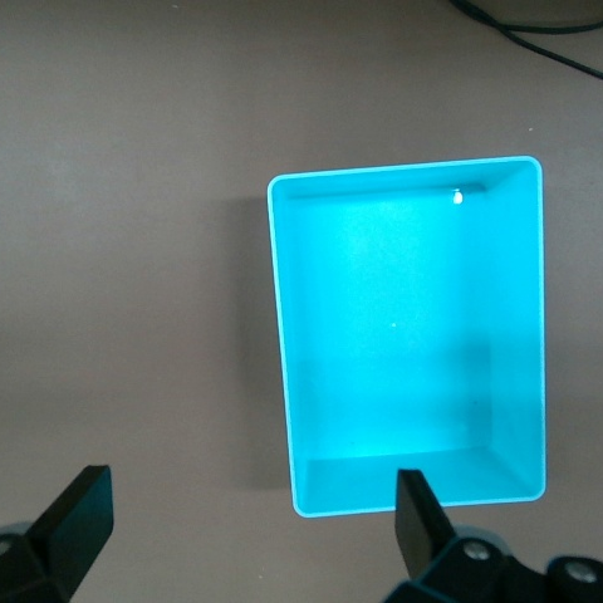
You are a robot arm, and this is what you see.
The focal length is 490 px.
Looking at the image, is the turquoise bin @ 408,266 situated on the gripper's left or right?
Pretty sure it's right.
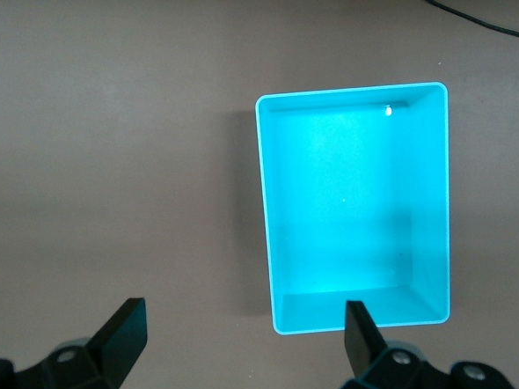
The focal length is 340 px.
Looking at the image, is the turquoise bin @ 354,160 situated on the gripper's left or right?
Pretty sure it's right.
